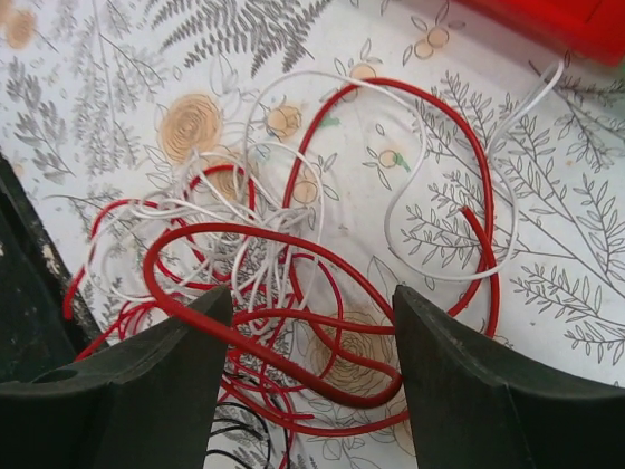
Input: Let me know the depth of pixel (288,240).
Output: About 19.7 cm.
Input: Tell me: pixel (571,309) or pixel (137,341), which is nearer the camera?
Output: Pixel (137,341).
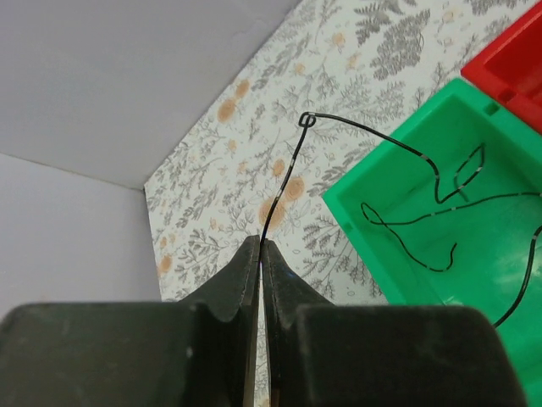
Input: Let me know the depth of pixel (539,248).
Output: About 22.1 cm.
Input: Tell me: pixel (330,23) or pixel (513,264), which is nearer the camera?
Output: Pixel (513,264).
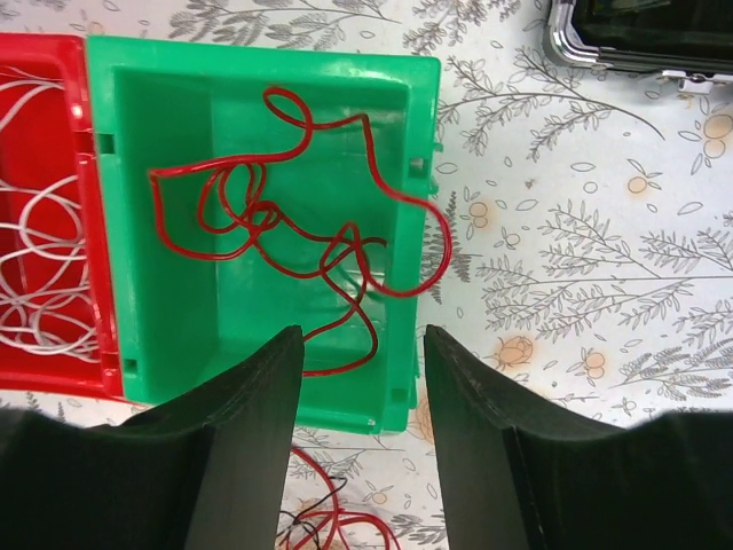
Input: Let me know the depth of pixel (540,125).
Output: About 21.8 cm.
Input: Tell me: pixel (79,63) or pixel (479,454), which is nearer the camera?
Output: Pixel (479,454).
